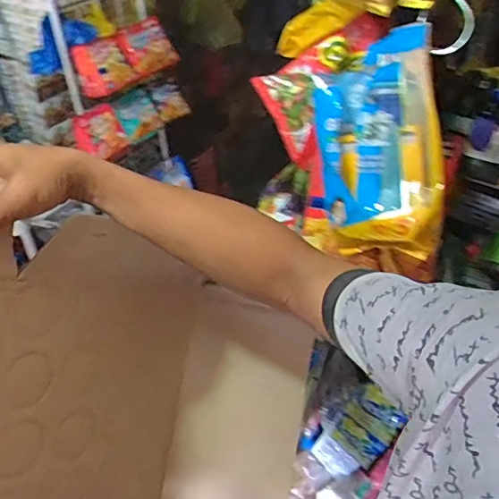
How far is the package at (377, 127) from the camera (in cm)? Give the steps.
Opposite edges: (397, 27), (420, 258)
Real span ~ 25.3 cm
Span in the image = sqrt((420 - 397)**2 + (258 - 27)**2) = 232 px
Focal length ~ 510 px
Distance from the camera = focal length * real span / span in the image = 510 * 25.3 / 232 = 55.6 cm
